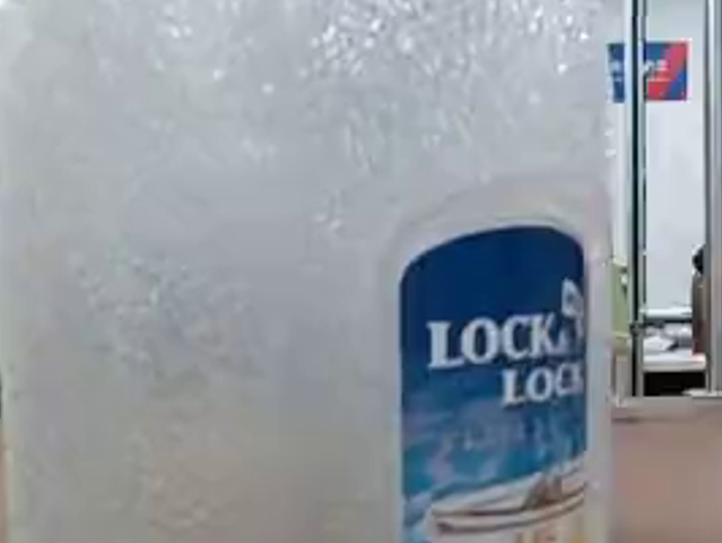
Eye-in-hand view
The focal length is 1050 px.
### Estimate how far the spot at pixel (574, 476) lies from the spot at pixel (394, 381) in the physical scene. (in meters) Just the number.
0.032

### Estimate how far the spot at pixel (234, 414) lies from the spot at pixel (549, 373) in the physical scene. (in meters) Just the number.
0.040

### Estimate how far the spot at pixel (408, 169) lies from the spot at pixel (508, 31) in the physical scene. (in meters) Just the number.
0.023

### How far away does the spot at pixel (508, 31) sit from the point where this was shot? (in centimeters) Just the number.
13.0

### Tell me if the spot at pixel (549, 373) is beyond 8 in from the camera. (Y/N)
N

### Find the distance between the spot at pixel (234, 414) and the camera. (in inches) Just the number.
4.7

